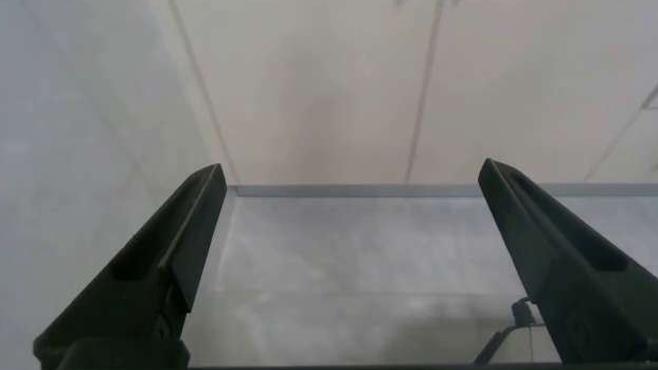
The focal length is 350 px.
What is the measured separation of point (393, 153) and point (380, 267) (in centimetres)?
24.9

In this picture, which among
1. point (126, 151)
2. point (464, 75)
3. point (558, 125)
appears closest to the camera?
point (126, 151)

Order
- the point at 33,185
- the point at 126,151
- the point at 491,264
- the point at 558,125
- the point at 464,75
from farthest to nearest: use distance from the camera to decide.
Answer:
1. the point at 491,264
2. the point at 558,125
3. the point at 464,75
4. the point at 126,151
5. the point at 33,185

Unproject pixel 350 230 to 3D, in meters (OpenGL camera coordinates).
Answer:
(0.048, -0.106, -0.815)

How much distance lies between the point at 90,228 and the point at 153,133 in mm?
173

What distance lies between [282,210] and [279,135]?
0.774 ft

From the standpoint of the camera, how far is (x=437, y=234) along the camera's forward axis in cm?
81.6

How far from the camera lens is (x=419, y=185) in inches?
31.06

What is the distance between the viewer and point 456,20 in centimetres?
51.6

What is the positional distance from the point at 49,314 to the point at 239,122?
1.328ft

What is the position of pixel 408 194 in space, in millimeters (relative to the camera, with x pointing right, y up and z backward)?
(197, -23, -871)

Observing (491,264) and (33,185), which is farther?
(491,264)

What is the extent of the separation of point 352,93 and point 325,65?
0.232ft

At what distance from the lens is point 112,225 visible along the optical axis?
43.4cm

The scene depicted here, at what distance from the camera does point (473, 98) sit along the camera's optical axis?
619 millimetres

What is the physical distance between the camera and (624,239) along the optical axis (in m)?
0.824

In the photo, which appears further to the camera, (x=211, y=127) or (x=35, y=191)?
(x=211, y=127)

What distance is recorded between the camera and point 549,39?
0.542 m

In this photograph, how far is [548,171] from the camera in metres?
0.762

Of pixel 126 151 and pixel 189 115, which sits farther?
pixel 189 115

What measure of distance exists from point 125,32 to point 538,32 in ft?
1.938

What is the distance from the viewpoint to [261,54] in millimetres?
549

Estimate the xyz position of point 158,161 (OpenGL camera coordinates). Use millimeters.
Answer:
(-261, 36, -532)
